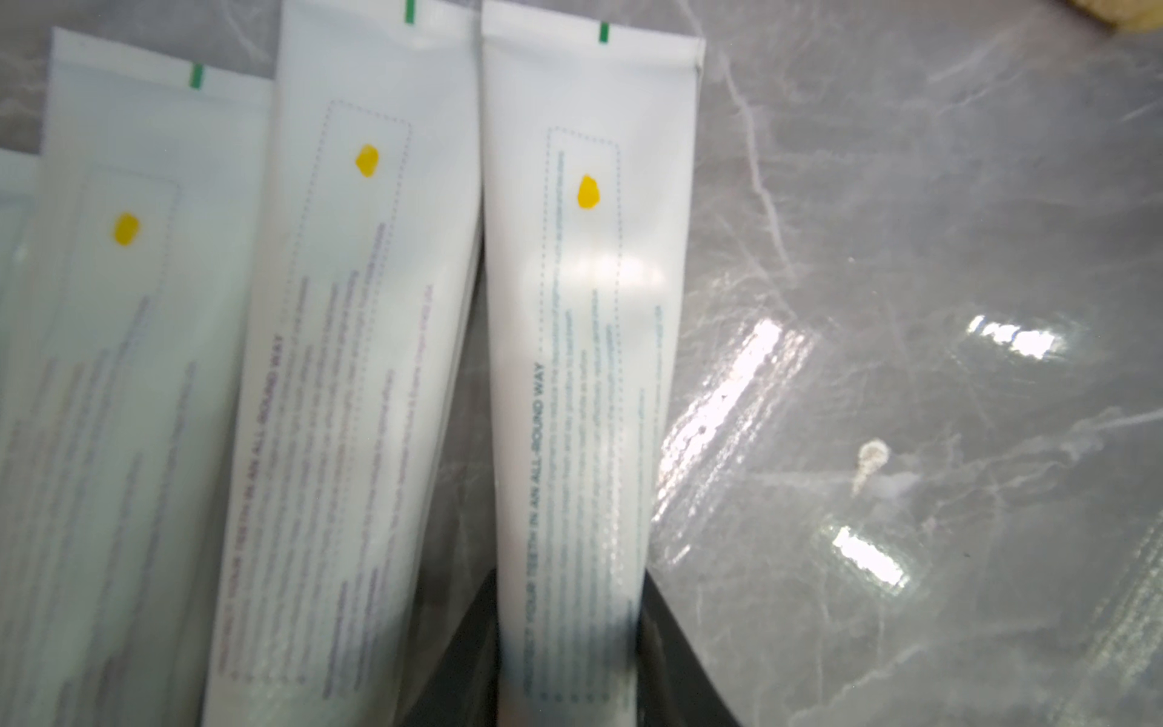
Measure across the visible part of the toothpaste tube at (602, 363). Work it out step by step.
Physical size ≈ 4.0 cm
Opposite edges: (490, 363), (674, 363)
Size in pixels = 674 − 490 = 184 px
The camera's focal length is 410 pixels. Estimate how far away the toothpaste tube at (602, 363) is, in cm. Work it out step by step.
Distance = focal length × physical size / size in pixels = 410 × 4.0 / 184 = 8.9 cm
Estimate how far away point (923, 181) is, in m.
0.103
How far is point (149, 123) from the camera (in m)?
0.086
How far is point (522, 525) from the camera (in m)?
0.078
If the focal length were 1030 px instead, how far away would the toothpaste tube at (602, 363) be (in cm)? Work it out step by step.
Distance = focal length × physical size / size in pixels = 1030 × 4.0 / 184 = 22.4 cm
